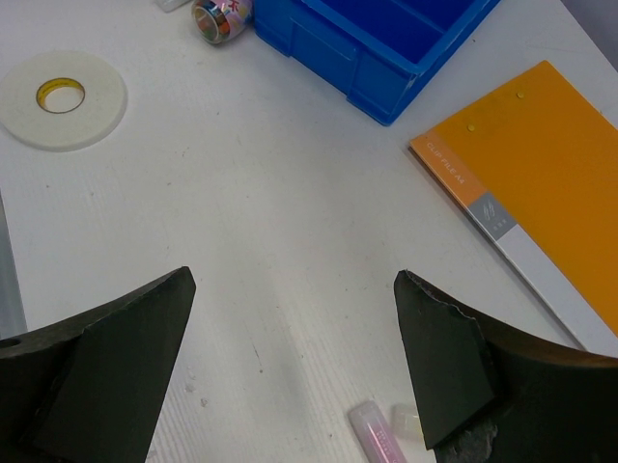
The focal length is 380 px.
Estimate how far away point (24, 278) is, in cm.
29.9
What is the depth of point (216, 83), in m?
0.389
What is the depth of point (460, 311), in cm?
10.0
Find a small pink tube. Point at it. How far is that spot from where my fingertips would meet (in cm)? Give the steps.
Where the fingertips would meet: pixel (293, 279), depth ≈ 14.9 cm
Small pink tube: pixel (377, 435), depth ≈ 29.2 cm
Ahead = object depth - fingertip depth = 29.2 - 14.9 = 14.3 cm
Right of the fingertips ≈ 5.9 cm
Down from the fingertips ≈ 13.8 cm
Straight-line distance = √(ahead² + right² + down²) = √(14.3² + 5.9² + 13.8²) = 20.7 cm
